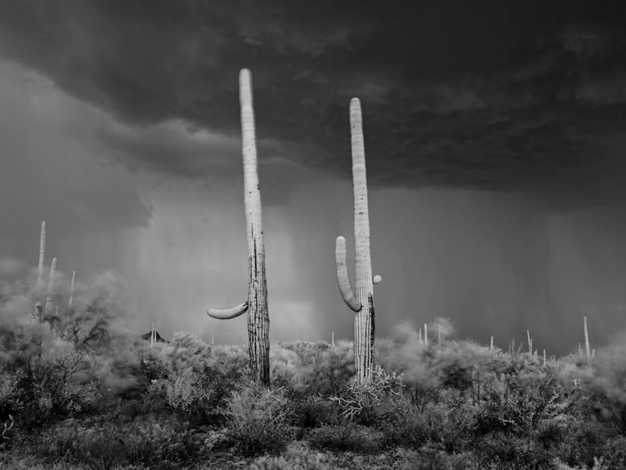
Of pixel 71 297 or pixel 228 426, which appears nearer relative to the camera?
pixel 228 426

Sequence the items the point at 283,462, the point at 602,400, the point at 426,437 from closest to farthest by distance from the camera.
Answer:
the point at 283,462, the point at 426,437, the point at 602,400

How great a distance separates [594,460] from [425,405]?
5188 mm

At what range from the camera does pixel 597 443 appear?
10.8m

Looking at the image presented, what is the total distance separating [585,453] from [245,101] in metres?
12.6

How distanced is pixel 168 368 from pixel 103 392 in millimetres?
3904

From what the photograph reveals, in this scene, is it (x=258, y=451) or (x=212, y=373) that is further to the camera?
(x=212, y=373)

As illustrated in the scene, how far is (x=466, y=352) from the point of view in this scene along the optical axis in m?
20.9

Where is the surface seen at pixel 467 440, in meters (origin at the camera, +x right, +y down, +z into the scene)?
(3.51, 4.66, 10.63)

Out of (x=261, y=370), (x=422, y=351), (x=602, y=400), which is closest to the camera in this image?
(x=261, y=370)

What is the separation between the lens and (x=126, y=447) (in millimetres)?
9483

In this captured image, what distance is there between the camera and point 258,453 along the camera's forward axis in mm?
10188

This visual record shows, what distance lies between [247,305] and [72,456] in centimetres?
543

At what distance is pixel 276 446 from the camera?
34.5 feet

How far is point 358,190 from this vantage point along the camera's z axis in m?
14.4

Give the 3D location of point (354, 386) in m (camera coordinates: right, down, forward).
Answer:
(1.19, 4.40, 13.58)

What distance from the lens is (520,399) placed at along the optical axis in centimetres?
1225

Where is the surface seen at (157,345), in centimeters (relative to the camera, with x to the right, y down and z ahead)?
(-711, 506, 2122)

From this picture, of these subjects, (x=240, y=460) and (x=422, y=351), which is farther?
(x=422, y=351)

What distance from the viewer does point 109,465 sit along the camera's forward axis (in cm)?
901

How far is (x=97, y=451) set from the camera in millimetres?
9173

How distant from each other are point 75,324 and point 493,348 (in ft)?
63.1

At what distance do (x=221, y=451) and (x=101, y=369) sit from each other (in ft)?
21.5
